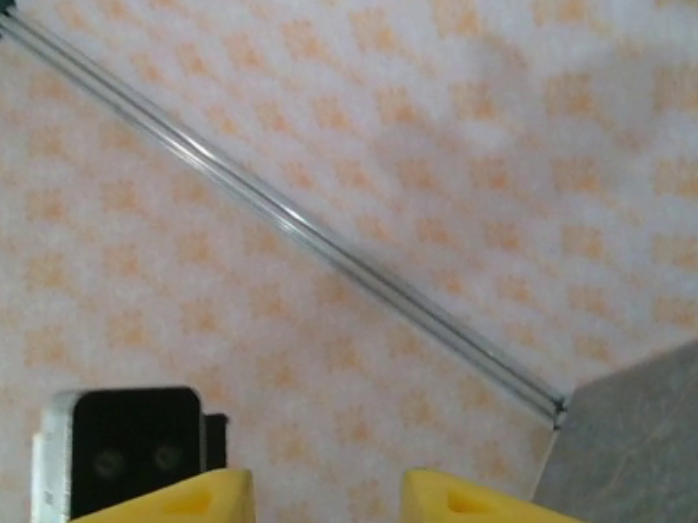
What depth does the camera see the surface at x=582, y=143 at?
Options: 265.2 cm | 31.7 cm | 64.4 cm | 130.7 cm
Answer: 64.4 cm
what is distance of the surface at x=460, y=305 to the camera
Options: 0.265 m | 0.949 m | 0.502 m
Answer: 0.949 m
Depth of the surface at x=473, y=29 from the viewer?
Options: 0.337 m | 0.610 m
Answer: 0.610 m
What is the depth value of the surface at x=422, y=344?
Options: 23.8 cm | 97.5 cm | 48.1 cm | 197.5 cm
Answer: 97.5 cm
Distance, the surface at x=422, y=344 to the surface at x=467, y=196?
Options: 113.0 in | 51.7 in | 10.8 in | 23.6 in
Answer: 10.8 in
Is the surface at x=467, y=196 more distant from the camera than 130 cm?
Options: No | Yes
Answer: No
